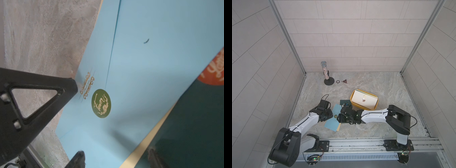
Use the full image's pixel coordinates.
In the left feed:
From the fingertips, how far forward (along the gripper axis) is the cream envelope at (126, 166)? 1.3 cm
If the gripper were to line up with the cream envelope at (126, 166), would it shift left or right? right
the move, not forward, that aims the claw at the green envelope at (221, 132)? right by 7.2 cm and up by 3.0 cm
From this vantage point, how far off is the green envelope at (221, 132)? 7.7 cm
